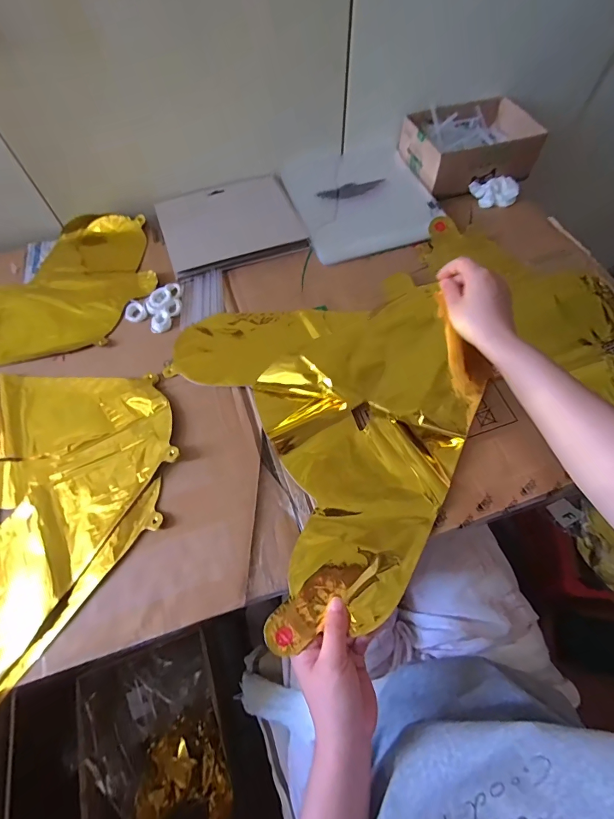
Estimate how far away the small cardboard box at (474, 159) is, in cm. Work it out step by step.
Opposite edges: (404, 162), (546, 129)
True span ≈ 23.5 cm
Span in the image = √((546 - 404)² + (162 - 129)²) = 146 px
Focal length ≈ 370 px
Depth = focal length × true span / span in the image = 370 × 23.5 / 146 = 59.6 cm
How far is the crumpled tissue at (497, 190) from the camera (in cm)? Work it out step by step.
Opposite edges: (470, 192), (519, 184)
True span ≈ 7.8 cm
Span in the image = √((519 - 470)² + (192 - 184)²) = 50 px
Depth = focal length × true span / span in the image = 370 × 7.8 / 50 = 57.7 cm
